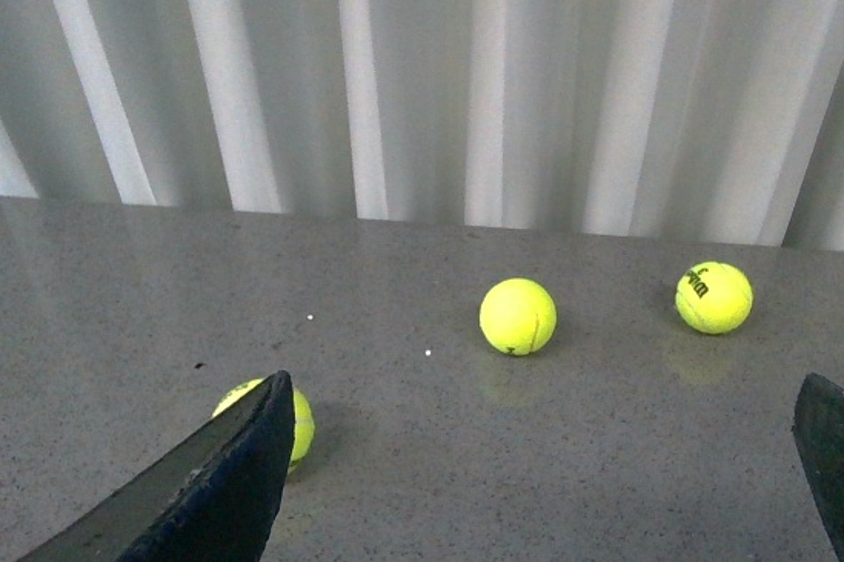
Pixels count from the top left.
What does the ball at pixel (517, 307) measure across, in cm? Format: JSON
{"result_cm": 6.6}

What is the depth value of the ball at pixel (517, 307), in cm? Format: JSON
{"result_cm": 52.3}

